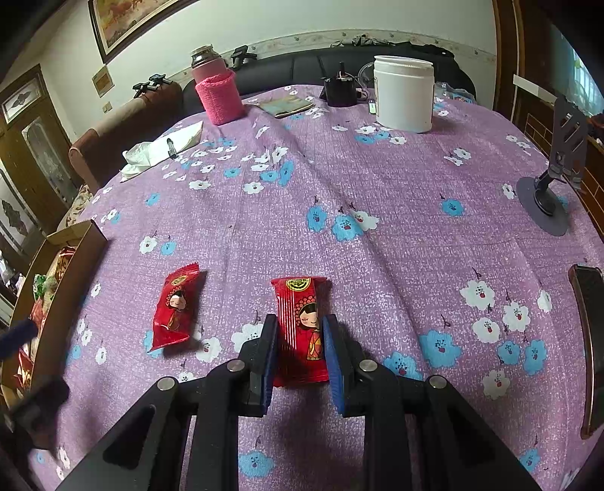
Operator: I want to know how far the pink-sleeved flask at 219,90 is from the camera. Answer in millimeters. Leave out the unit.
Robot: 336
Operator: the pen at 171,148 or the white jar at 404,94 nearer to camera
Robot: white jar
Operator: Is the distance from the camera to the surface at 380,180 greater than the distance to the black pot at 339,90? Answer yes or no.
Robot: no
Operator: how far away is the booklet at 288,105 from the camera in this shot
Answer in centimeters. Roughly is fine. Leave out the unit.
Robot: 37
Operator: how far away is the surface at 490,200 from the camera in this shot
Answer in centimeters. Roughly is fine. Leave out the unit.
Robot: 16
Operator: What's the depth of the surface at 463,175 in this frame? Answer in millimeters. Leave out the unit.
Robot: 185
